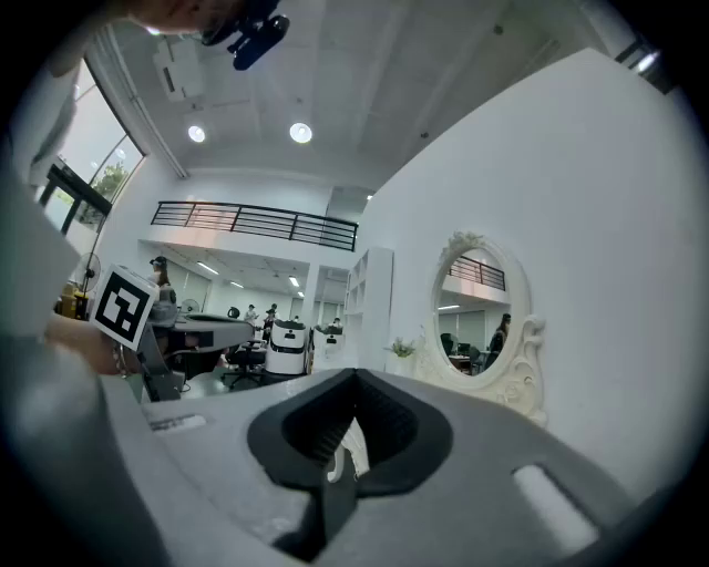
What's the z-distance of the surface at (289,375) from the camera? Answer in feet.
About 7.7 feet.
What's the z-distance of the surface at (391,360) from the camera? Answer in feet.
About 4.3 feet.
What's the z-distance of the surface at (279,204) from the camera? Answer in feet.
About 13.1 feet.
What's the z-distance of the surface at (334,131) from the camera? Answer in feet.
About 10.7 feet.
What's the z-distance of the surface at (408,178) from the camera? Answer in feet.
About 5.0 feet.
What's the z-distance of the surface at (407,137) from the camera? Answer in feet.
About 11.1 feet.
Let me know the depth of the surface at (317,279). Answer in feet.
About 11.5 feet.
